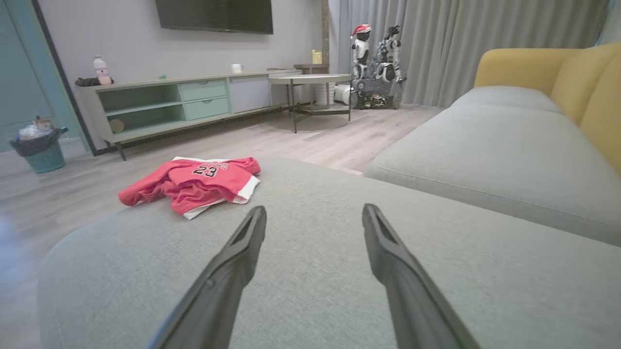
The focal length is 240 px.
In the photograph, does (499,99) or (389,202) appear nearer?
(389,202)

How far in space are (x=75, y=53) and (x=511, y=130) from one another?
8.373 ft

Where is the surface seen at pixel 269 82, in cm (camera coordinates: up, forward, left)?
(117.6, 250.3, 44.1)

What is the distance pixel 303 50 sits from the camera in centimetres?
314.7

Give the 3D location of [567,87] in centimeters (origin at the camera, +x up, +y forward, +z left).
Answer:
(66.3, 139.4, -158.5)

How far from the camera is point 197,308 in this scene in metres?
0.062

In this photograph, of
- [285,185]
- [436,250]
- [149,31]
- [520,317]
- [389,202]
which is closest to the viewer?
[520,317]

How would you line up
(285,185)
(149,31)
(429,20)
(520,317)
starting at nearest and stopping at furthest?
(520,317) → (285,185) → (149,31) → (429,20)

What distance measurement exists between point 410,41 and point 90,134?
3710 mm

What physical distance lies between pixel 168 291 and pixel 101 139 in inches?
88.28

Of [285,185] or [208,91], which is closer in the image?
[285,185]

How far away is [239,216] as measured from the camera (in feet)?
1.151

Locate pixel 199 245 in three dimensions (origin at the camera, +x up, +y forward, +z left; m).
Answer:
(-0.065, 0.303, 0.141)

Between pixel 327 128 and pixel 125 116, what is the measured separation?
1683 millimetres

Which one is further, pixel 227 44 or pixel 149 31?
pixel 227 44

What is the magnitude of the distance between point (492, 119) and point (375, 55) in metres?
2.829

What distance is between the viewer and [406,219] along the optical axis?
326 mm

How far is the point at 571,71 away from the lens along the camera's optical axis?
4.683ft

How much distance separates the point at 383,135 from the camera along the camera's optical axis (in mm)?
2060

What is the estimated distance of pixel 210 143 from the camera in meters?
2.025

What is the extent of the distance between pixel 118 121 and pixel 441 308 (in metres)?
2.298

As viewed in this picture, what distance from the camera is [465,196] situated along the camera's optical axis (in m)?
0.499

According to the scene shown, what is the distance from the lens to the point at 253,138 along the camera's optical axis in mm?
2110
